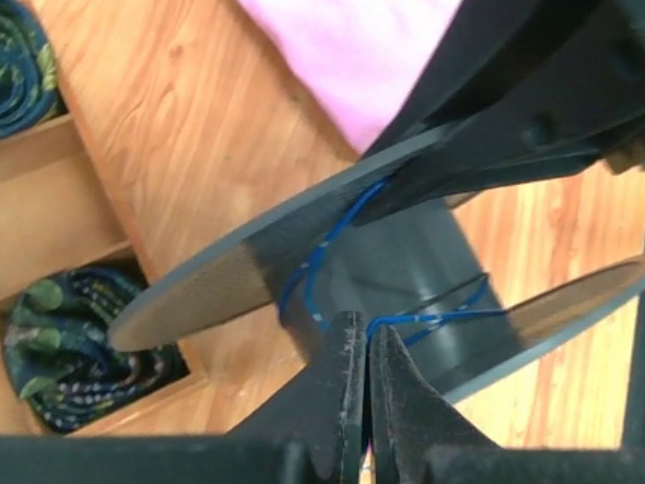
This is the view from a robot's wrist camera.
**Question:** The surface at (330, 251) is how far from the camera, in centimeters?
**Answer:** Roughly 21.9 centimeters from the viewpoint.

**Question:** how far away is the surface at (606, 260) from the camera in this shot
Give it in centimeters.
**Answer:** It's 46.6 centimeters away.

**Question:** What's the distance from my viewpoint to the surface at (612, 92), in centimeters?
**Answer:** 12.4 centimeters or so.

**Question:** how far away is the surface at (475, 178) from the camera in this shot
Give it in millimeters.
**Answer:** Approximately 196 millimeters.

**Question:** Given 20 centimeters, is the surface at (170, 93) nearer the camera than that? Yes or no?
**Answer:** No

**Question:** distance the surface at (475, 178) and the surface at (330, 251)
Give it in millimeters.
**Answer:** Roughly 55 millimeters.

